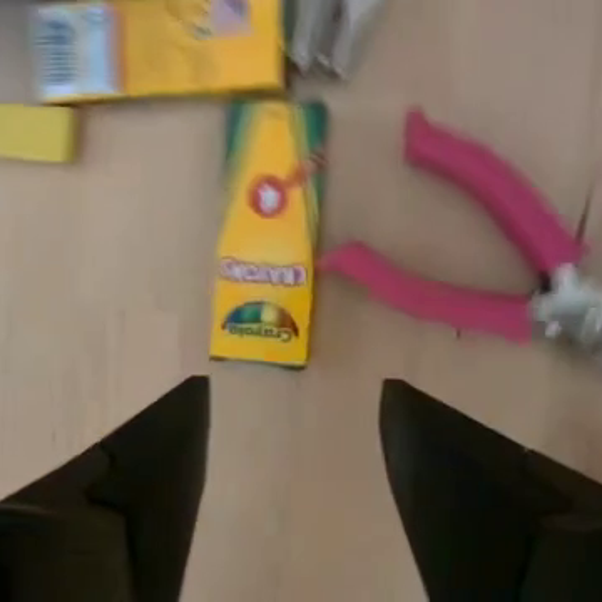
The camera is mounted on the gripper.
<question>In pixel coordinates, is x of the yellow labelled pack at (276, 127) minus x of the yellow eraser block at (20, 132) negative or positive?</question>
<answer>positive</answer>
<question>Does nudging the yellow eraser block at (20, 132) toward the right edge of the picture mean closing in on the yellow labelled pack at (276, 127) sideways?</question>
<answer>yes</answer>
